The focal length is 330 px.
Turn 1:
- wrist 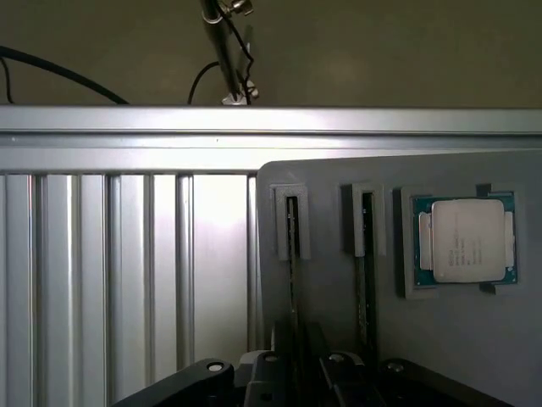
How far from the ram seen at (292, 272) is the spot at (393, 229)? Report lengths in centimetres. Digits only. 5.9
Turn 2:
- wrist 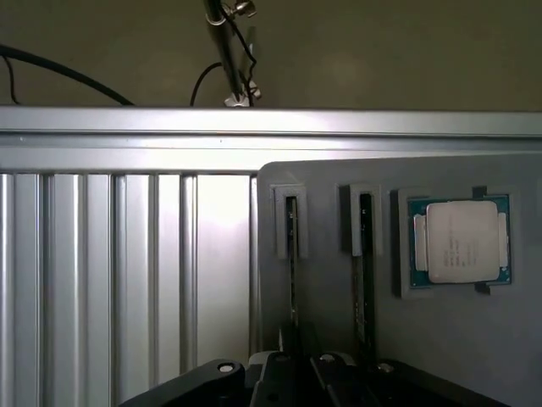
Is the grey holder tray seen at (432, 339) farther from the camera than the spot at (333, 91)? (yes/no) no
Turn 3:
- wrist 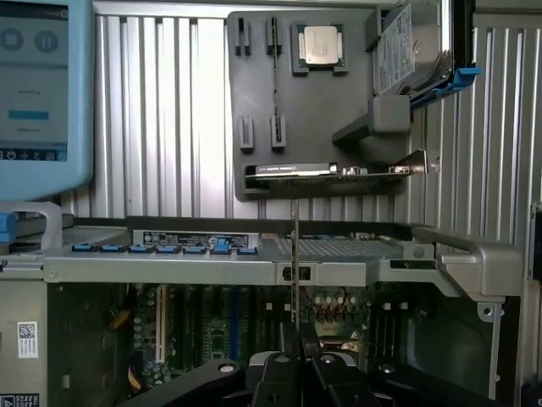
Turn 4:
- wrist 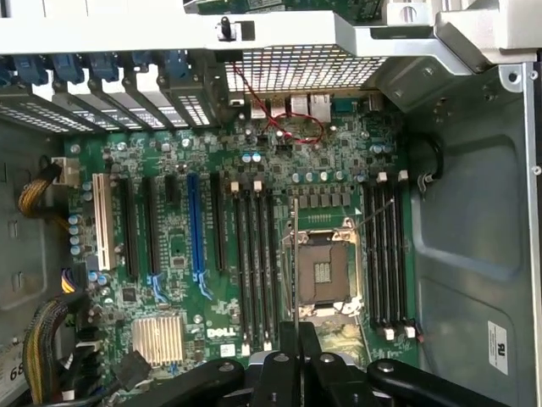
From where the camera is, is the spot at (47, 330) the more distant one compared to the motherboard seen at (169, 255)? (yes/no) no
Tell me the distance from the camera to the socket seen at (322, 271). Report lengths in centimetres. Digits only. 31.9
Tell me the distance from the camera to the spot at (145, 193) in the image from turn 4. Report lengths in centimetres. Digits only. 30.6
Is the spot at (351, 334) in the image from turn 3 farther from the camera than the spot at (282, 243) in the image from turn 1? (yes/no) yes
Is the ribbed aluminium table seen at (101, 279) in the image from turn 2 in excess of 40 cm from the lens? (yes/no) no
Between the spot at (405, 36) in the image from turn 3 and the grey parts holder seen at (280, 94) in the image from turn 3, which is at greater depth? grey parts holder seen at (280, 94) in the image from turn 3
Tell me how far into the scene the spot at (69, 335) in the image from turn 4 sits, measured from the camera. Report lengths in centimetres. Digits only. 29.7
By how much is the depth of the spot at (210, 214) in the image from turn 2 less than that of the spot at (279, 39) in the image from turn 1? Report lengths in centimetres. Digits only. 85.1
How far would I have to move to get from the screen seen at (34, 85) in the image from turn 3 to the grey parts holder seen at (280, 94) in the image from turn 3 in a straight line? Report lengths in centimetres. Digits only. 26.4
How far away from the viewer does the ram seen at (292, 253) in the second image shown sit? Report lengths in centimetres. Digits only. 16.7
